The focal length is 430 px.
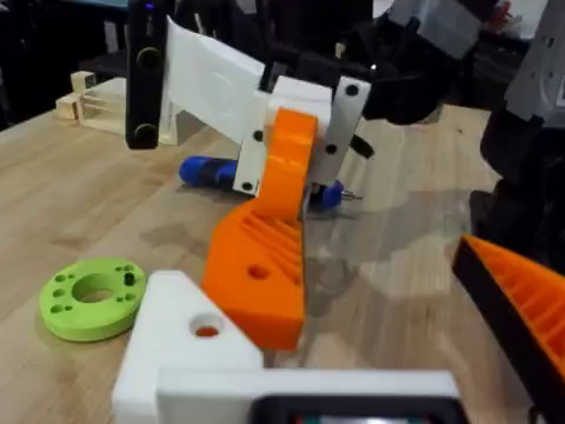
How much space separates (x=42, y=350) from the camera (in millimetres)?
325

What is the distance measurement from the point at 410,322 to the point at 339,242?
124 mm

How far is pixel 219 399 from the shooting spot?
9.8cm

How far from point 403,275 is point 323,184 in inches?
7.89

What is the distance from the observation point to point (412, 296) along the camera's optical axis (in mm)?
415

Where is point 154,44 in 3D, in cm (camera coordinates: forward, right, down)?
(31.9, -9.6, -12.6)

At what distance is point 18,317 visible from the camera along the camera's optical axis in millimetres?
350

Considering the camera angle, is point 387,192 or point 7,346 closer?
point 7,346

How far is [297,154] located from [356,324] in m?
0.229

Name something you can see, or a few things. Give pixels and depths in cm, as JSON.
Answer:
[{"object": "blue screwdriver", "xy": [207, 173], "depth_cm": 53.3}, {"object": "white holder", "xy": [183, 343], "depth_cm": 12.5}, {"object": "flat green disc", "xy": [93, 299], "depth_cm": 36.9}]

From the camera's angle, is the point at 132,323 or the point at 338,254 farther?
the point at 338,254

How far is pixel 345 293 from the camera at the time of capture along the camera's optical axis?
0.408 m

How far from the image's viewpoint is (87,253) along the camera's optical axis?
16.76 inches

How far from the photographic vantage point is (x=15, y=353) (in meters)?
0.320

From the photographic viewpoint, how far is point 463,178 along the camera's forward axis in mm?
636

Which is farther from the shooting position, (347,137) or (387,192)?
(387,192)

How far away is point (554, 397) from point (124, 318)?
29.4 cm

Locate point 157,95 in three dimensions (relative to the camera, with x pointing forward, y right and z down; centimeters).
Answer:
(34.0, -10.1, -9.3)
